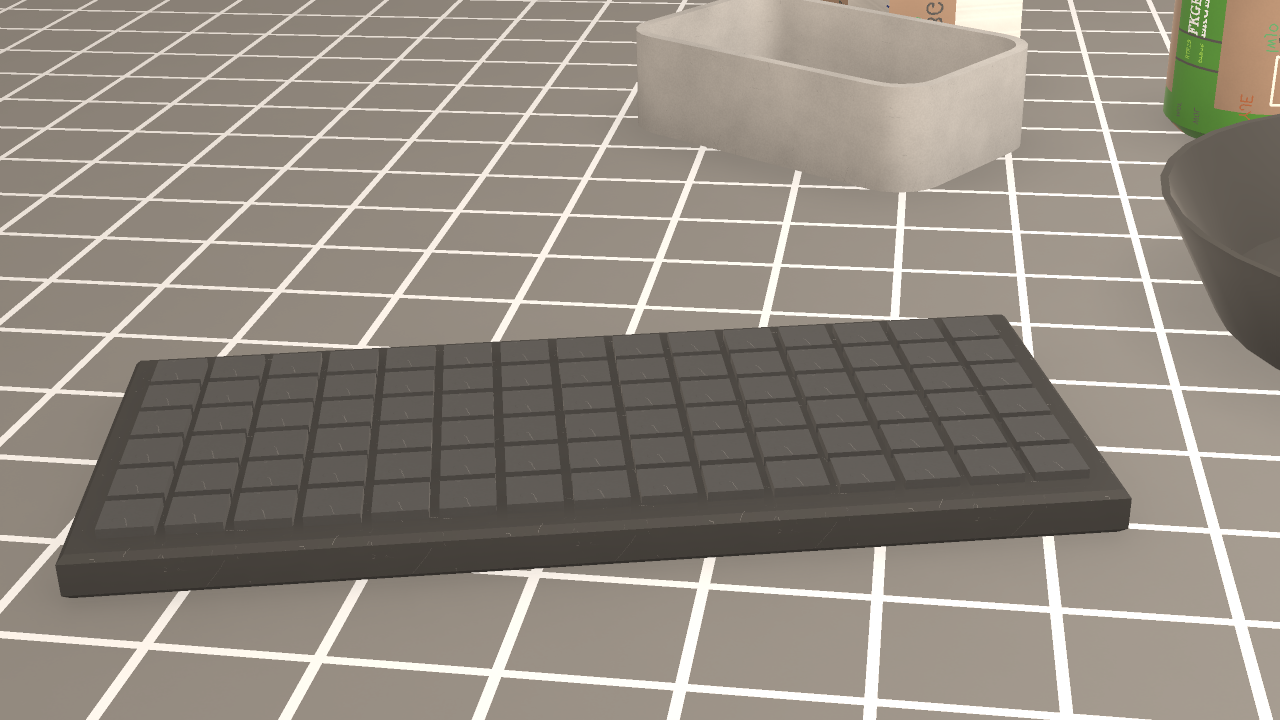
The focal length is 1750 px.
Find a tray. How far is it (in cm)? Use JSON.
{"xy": [828, 104], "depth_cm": 77.5}
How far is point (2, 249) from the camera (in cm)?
72.8
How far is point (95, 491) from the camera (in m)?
0.510
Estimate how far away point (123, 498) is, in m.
0.502
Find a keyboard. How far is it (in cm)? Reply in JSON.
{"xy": [580, 455], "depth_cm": 51.8}
